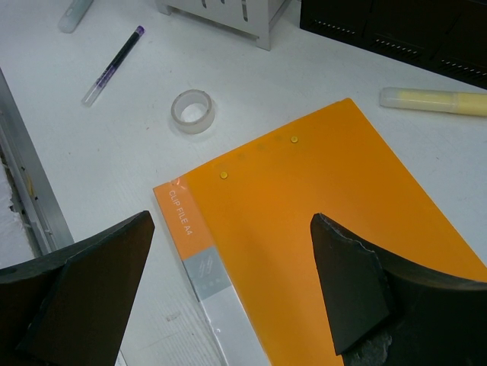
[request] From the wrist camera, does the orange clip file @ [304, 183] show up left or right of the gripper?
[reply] Right.
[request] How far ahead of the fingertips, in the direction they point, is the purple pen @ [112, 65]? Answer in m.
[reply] Approximately 0.303 m.
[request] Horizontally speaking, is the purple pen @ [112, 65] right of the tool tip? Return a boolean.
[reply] False
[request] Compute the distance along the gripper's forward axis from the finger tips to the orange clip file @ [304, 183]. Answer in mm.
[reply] Approximately 118 mm.
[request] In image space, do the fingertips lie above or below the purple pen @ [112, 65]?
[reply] Below.
